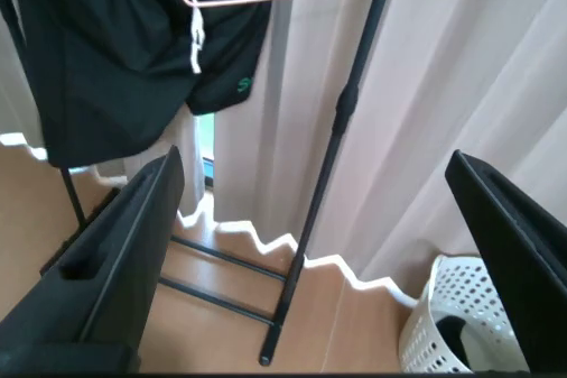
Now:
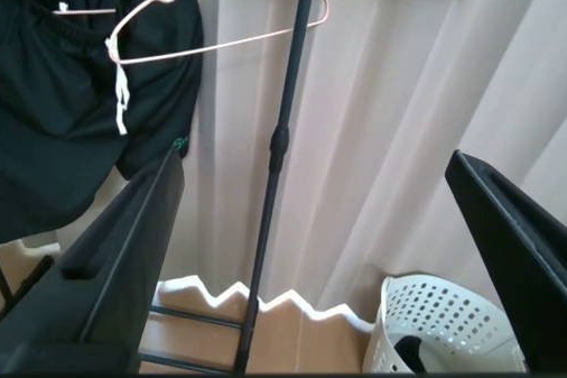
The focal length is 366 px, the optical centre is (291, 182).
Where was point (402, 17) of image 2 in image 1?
out of view
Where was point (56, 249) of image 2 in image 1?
[125, 182]
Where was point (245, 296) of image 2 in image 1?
[293, 250]
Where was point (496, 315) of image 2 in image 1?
hidden
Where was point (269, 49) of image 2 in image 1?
[348, 1]
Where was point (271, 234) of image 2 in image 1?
[326, 195]
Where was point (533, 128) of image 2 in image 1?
out of view
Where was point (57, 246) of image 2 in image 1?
[124, 179]
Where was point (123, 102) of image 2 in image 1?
[198, 42]
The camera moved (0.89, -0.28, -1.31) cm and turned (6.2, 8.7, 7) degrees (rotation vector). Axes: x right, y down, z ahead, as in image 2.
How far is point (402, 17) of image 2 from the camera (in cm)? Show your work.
Same point in image 1: out of view, so can't triangulate
Depth ~ 74.6 cm
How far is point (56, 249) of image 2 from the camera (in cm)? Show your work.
Same point in image 1: (125, 182)
Lens distortion: small
Without the rotation = (125, 182) rotated by (-6.2, -8.7, -7) degrees = (54, 249)
Parallax in x = 54 - 56 = -2 px, too small to triangulate
Depth ~ 136.1 cm
